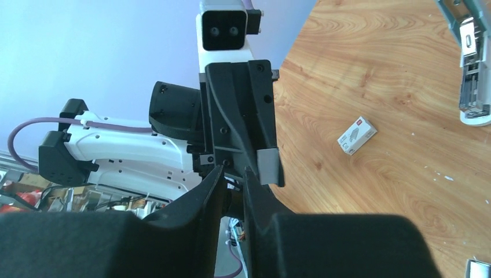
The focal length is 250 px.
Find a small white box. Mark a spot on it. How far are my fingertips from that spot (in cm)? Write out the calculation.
Where the fingertips would meet: pixel (233, 170), depth: about 14.9 cm
Small white box: pixel (362, 130), depth: about 37.3 cm
Forward = object depth - fingertip depth = 37.3 - 14.9 = 22.4 cm
Right of the fingertips: about 18.5 cm
Down from the fingertips: about -3.0 cm
Total distance = sqrt(forward^2 + right^2 + down^2) = sqrt(22.4^2 + 18.5^2 + (-3.0)^2) = 29.2 cm
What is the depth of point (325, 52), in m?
0.549
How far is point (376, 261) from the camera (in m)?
0.030
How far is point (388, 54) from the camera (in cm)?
39.8
